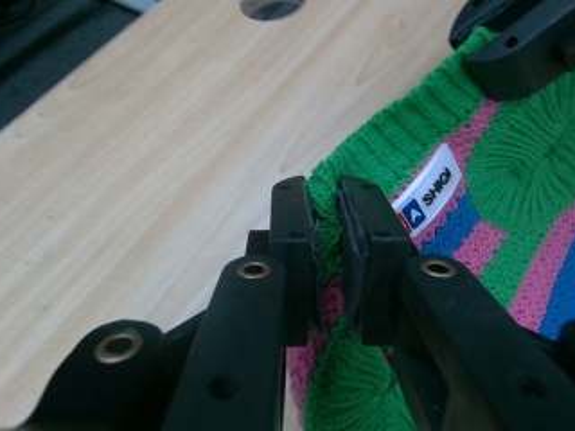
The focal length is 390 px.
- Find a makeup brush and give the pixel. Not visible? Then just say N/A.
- N/A
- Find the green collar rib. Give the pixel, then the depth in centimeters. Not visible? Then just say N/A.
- column 381, row 148, 11.1 cm
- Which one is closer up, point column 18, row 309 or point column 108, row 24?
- Point column 18, row 309 is nearer the lens.
